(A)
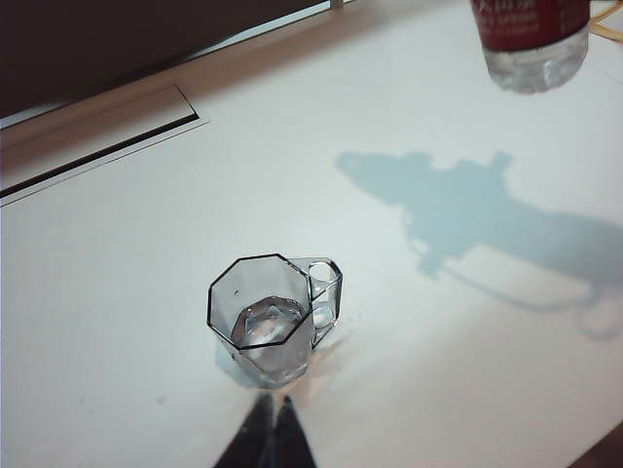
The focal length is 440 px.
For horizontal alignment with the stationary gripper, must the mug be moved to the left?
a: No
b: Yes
a
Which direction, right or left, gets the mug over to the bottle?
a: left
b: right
b
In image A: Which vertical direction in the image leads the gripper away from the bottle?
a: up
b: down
b
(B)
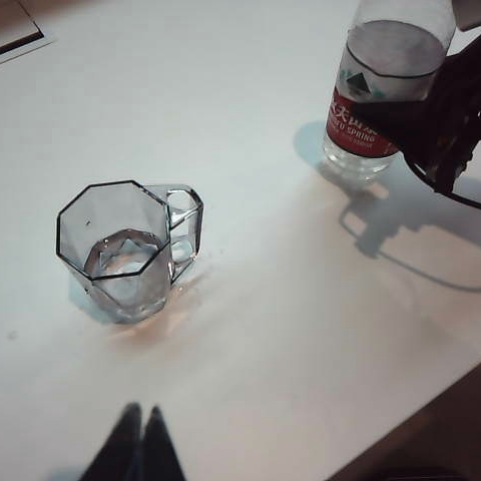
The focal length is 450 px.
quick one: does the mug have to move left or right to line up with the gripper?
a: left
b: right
b
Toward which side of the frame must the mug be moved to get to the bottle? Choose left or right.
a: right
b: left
a
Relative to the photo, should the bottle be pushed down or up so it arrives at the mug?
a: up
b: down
b
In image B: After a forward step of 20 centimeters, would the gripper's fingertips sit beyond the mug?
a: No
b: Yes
a
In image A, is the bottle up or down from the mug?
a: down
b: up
b
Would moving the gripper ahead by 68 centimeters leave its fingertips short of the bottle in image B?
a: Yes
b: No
b
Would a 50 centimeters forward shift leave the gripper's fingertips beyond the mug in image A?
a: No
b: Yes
b
